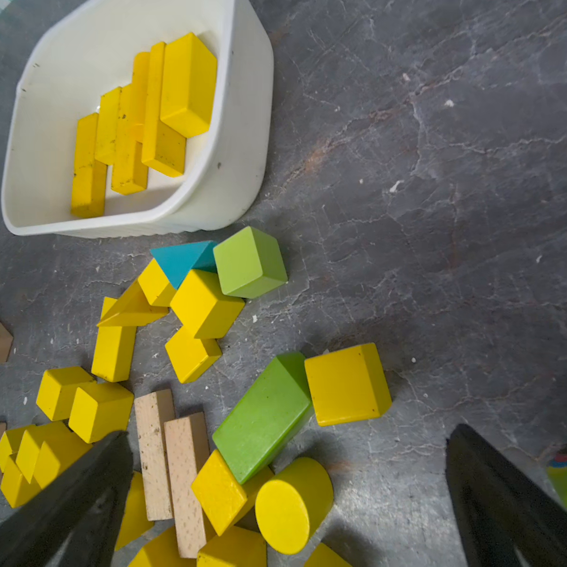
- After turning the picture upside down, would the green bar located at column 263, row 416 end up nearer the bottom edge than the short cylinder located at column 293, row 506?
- yes
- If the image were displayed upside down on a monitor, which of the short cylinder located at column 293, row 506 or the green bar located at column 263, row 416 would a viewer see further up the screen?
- the short cylinder
